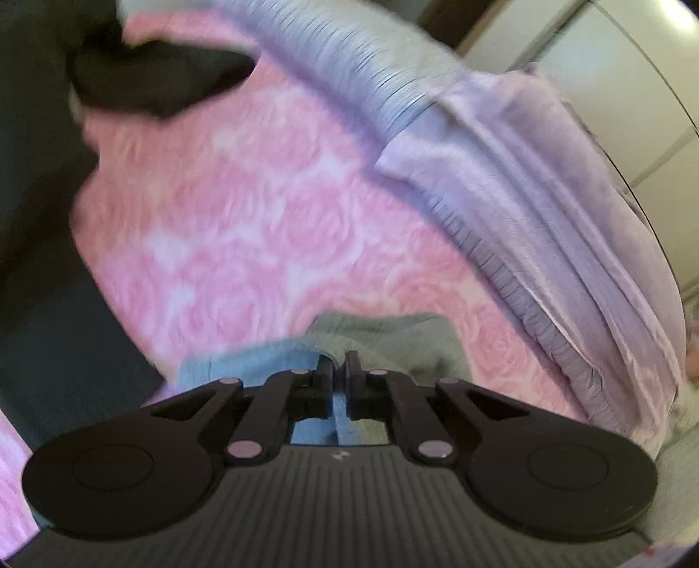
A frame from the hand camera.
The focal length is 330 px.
1. For my depth test, please say which of the surface at (244,307) and the surface at (155,313) is the farther object. Answer in JSON.
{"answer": "surface at (244,307)"}
2. For my depth test, please say which of the surface at (121,137) and the surface at (192,105) is the farther object. Answer in JSON.
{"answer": "surface at (192,105)"}
3. For my depth test, please say which of the surface at (159,113) and the surface at (296,66) is the farther object. Answer in JSON.
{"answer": "surface at (296,66)"}
4. How far off is the surface at (250,201) from whoever took this picture, in cm? Answer in JSON.
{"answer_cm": 36.5}
5. distance the surface at (121,137) and the surface at (155,313)
(Unit: cm) Answer in JSON.
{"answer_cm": 24.1}
6. Give me the direct distance from the surface at (192,105) to the surface at (250,201). (Unit: cm) Answer in JSON.
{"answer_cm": 18.6}
